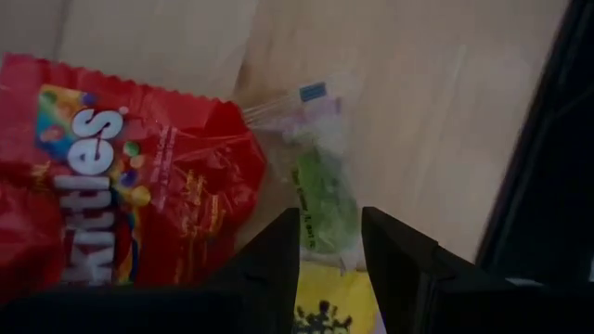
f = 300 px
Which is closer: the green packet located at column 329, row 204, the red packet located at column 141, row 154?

The red packet

